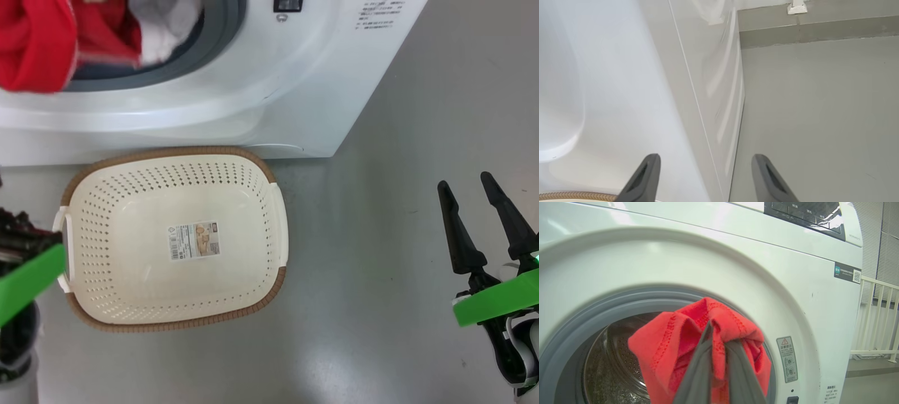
Operator: Camera-to-point at [853, 83] range? I need it in centimeters. Return JSON.
Robot: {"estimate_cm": 63.0}
Operator: What's the range from the camera to the washing machine located at [718, 72]? I need it in centimeters. Return JSON.
Robot: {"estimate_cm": 35.0}
Operator: Check which of the point at [766, 29] and the point at [540, 76] is farther from the camera. Return JSON.
Robot: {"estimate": "point at [766, 29]"}
Operator: Out of the point at [704, 25] and the point at [809, 31], which one is the farther away? Return JSON.
Robot: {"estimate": "point at [809, 31]"}
Operator: How far is the point at [807, 71] from where the picture was taken? I need it in centimeters. Return JSON.
Robot: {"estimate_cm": 69.9}
Operator: For this image, determine the depth of the point at [559, 110]. I need it in centimeters. Return JSON.
Robot: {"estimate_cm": 25.8}
